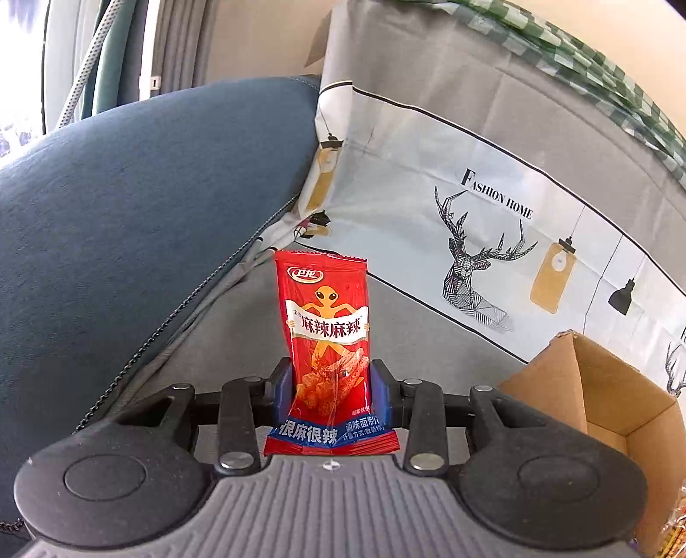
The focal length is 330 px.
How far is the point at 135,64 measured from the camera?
1.461 ft

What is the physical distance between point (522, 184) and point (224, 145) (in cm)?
43.7

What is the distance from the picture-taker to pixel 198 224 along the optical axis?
0.237 meters

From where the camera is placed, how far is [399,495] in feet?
0.164

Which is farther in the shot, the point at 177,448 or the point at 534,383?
the point at 534,383

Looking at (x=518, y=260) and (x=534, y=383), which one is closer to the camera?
(x=534, y=383)

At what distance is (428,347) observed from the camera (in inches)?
14.04

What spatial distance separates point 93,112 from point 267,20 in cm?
45.0

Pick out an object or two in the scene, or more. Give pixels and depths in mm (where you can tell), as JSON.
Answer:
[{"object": "cardboard box", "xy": [604, 389]}, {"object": "red spicy-strip packet", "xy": [328, 337], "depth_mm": 155}, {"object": "blue cushion", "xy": [138, 223], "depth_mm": 178}]

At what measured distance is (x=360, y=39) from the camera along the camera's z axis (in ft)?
1.280

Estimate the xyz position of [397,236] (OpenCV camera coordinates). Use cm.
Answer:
(8.3, -6.5, 48.3)

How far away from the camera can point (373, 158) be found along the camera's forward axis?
486mm

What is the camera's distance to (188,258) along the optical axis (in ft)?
0.788

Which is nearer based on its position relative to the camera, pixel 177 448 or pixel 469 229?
pixel 177 448

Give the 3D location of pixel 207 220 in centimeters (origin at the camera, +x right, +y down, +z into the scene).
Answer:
(-11.2, -4.9, 24.8)

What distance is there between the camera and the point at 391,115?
1.490ft

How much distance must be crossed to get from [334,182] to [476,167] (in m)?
0.229

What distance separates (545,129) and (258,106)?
1.420ft
